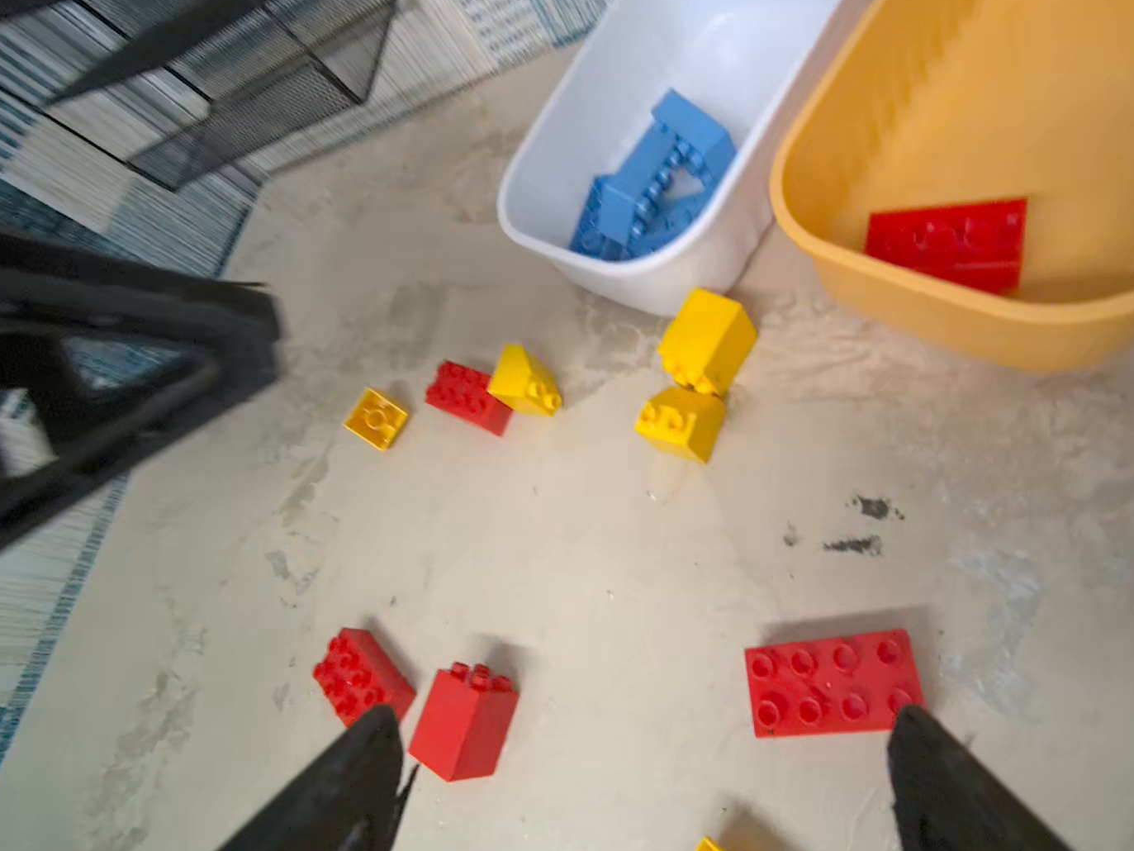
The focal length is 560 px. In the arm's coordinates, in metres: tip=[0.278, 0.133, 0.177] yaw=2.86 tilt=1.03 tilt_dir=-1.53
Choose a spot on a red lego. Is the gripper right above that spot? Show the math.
Red lego: at (822, 686)
Spot straight below the gripper: (824, 744)
Offset right in the picture ~ 0.006 m
Offset up in the picture ~ 0.018 m
Picture right, in the arm's axes = (cos(yaw), sin(yaw)) = (cos(2.86), sin(2.86)) = (-0.961, 0.278)
Picture up, in the arm's axes = (-sin(yaw), cos(yaw)) = (-0.278, -0.961)
Move = offset right * picture right + offset up * picture up = 0.006 * (-0.961, 0.278) + 0.018 * (-0.278, -0.961) = (-0.011, -0.016) m
New position = tip + move = (0.278, 0.133) + (-0.011, -0.016) = (0.267, 0.117) m
Length of the move = sqrt((-0.011)**2 + (-0.016)**2) = 0.019 m
Lined up (within 0.02 m)? 0.019 < 0.02, so yes
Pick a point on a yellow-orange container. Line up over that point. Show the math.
Yellow-orange container: at (1113, 80)
Spot straight below the gripper: (824, 744)
Offset right in the picture ~ 0.175 m
Offset up in the picture ~ 0.258 m
Picture right, in the arm's axes = (cos(yaw), sin(yaw)) = (cos(2.86), sin(2.86)) = (-0.961, 0.278)
Picture up, in the arm's axes = (-sin(yaw), cos(yaw)) = (-0.278, -0.961)
Move = offset right * picture right + offset up * picture up = 0.175 * (-0.961, 0.278) + 0.258 * (-0.278, -0.961) = (-0.240, -0.199) m
New position = tip + move = (0.278, 0.133) + (-0.240, -0.199) = (0.038, -0.066) m
Length of the move = sqrt((-0.240)**2 + (-0.199)**2) = 0.312 m
Lined up already (within 0.02 m)? 0.312 >= 0.02, so no
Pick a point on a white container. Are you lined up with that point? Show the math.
White container: at (728, 21)
Spot straight below the gripper: (824, 744)
Offset right in the picture ~ 0.003 m
Offset up in the picture ~ 0.425 m
Picture right, in the arm's axes = (cos(yaw), sin(yaw)) = (cos(2.86), sin(2.86)) = (-0.961, 0.278)
Picture up, in the arm's axes = (-sin(yaw), cos(yaw)) = (-0.278, -0.961)
Move = offset right * picture right + offset up * picture up = 0.003 * (-0.961, 0.278) + 0.425 * (-0.278, -0.961) = (-0.121, -0.408) m
New position = tip + move = (0.278, 0.133) + (-0.121, -0.408) = (0.157, -0.275) m
Length of the move = sqrt((-0.121)**2 + (-0.408)**2) = 0.426 m
Lined up (within 0.02 m)? 0.426 >= 0.02, so no
